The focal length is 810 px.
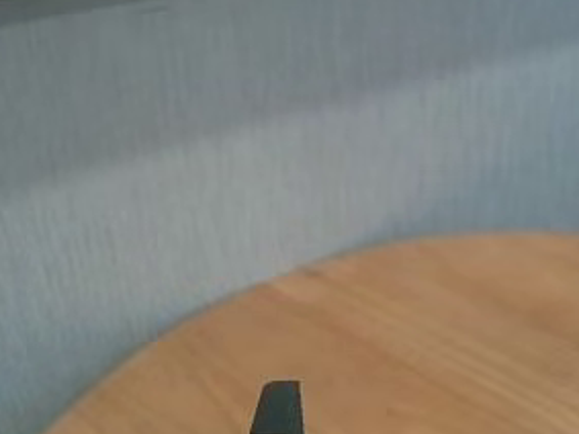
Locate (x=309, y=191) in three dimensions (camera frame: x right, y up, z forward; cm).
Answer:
(1.5, 1.8, 56.2)

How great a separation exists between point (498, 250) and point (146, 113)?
27.0 centimetres

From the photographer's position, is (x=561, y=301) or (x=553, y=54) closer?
(x=561, y=301)

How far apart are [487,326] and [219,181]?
196 millimetres

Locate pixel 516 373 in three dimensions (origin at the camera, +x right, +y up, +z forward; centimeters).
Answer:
(13.6, -9.4, 47.0)

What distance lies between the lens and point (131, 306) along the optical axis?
0.53 m

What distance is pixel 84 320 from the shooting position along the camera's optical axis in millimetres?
522

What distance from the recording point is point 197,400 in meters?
0.48

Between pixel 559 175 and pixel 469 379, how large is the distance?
0.28 m

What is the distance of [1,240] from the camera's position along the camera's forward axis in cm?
47.3

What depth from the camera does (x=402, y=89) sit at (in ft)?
1.84

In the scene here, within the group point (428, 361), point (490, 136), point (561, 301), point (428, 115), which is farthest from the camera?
point (490, 136)

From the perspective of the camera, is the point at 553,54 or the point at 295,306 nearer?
the point at 295,306

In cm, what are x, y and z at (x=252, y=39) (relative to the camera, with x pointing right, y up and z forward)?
(-2.1, 10.7, 48.9)

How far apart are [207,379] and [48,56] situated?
0.21 m

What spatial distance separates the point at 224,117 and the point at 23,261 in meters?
0.14

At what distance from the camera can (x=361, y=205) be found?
1.937 ft

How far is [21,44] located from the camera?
1.410ft

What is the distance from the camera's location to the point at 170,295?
0.54 meters

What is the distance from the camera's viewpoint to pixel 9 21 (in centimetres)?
42.2

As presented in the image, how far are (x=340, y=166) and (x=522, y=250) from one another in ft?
0.49

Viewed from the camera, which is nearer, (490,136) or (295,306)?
(295,306)

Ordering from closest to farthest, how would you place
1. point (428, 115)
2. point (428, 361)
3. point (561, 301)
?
point (428, 361), point (561, 301), point (428, 115)
